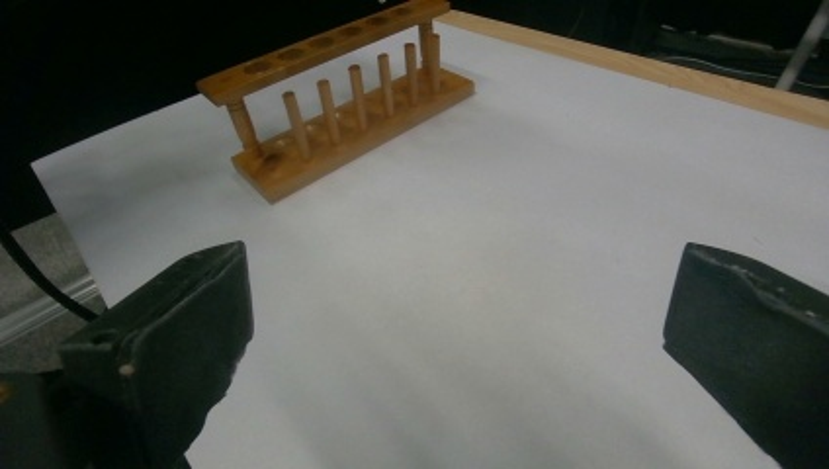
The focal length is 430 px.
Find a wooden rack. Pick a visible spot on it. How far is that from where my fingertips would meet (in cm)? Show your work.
Where the fingertips would meet: pixel (447, 266), depth ~ 11.2 cm
Wooden rack: pixel (284, 161), depth ~ 35.8 cm
Forward = object depth - fingertip depth = 35.8 - 11.2 = 24.6 cm
Right of the fingertips ~ -11.8 cm
Down from the fingertips ~ -7.1 cm
Straight-line distance = sqrt(forward**2 + right**2 + down**2) = sqrt(24.6**2 + (-11.8)**2 + (-7.1)**2) = 28.2 cm
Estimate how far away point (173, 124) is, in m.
0.452
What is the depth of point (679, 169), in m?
0.334
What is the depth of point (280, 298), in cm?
27.5
